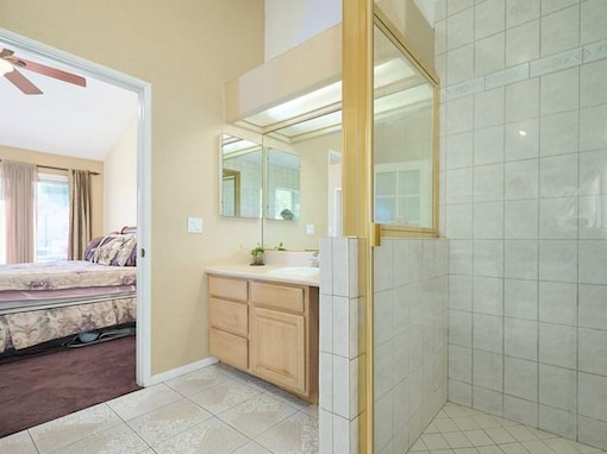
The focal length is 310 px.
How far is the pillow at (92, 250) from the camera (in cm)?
434.4
